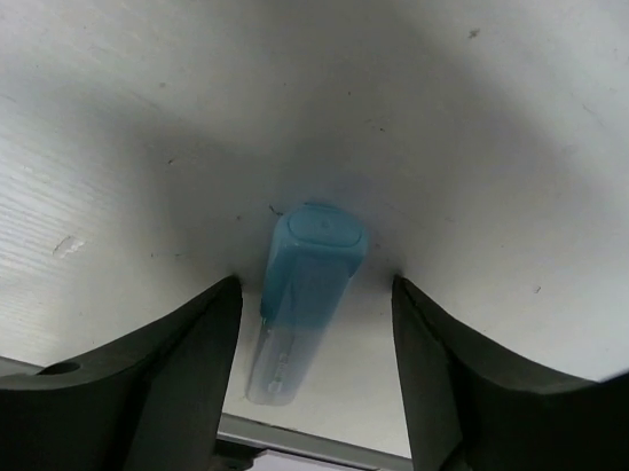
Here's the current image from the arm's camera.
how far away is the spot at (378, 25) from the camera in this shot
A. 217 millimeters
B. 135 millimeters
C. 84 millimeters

C

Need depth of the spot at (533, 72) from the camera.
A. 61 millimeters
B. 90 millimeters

B

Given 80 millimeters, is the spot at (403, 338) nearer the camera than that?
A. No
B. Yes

A

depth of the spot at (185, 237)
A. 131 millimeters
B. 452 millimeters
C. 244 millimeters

A

